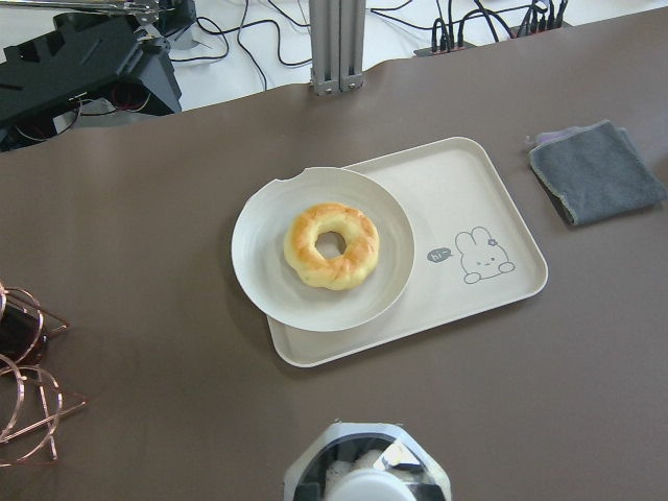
### Seen from the camera, which is farther off, pixel (89, 68) or pixel (503, 455)?
pixel (89, 68)

### Depth estimate for pixel (467, 346), please. In centimetres, please. Digits only.
50.9

### Compute the norm of the vector from pixel (89, 68) to pixel (509, 197). In centimetres, please. Digits only.
58.2

### From this vantage point, how far off is pixel (578, 478)? In centimetres, please. Digits only.
45.2

